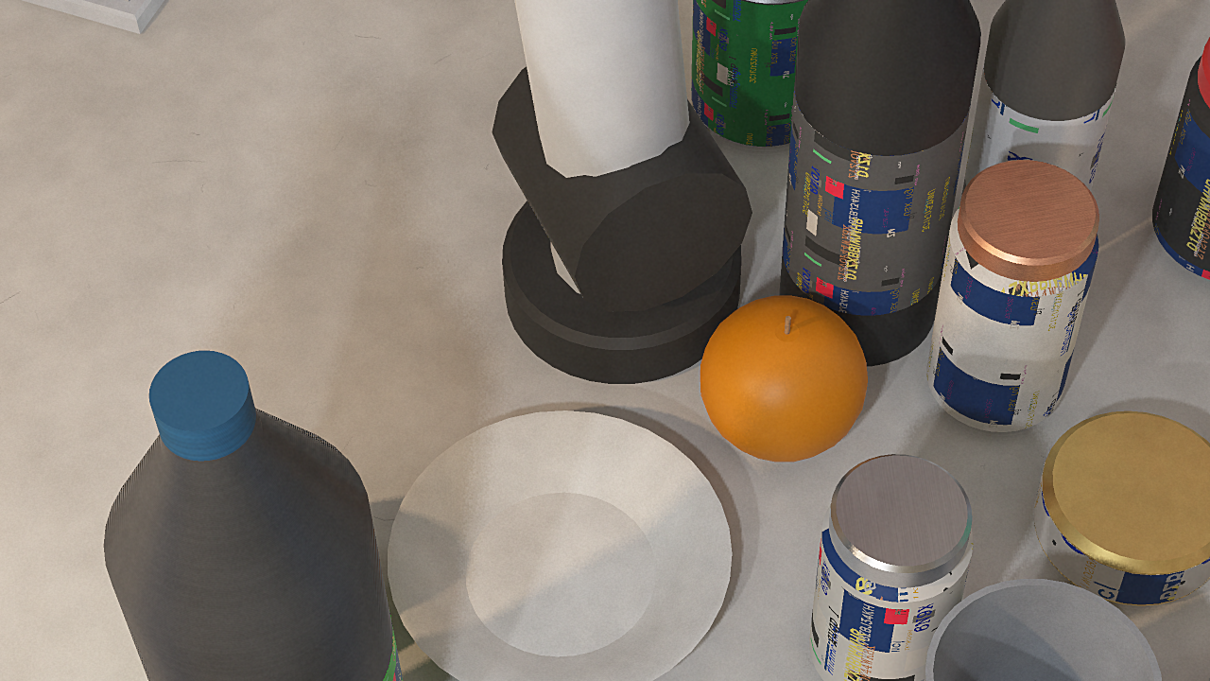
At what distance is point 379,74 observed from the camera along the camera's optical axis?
1.18m

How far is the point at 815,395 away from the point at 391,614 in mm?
210

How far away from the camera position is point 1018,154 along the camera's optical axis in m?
1.01

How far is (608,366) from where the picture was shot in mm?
1035

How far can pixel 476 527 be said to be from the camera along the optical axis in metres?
1.00

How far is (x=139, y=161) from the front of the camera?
1.14 metres

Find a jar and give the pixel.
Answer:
(889, 568)

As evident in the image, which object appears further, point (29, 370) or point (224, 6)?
point (224, 6)

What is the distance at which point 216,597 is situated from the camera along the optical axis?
2.288ft

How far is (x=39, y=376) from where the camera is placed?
3.476 ft

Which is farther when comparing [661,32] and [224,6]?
[224,6]

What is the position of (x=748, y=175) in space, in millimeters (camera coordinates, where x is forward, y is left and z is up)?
(1128, -73, 84)

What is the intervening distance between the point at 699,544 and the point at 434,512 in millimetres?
119

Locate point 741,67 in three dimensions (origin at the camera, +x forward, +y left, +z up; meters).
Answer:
(1.091, -0.067, 0.134)

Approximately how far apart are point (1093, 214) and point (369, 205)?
37.2 centimetres

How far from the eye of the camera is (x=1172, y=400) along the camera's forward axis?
1040 mm

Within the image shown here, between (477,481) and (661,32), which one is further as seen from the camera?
(477,481)

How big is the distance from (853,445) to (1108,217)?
193 mm
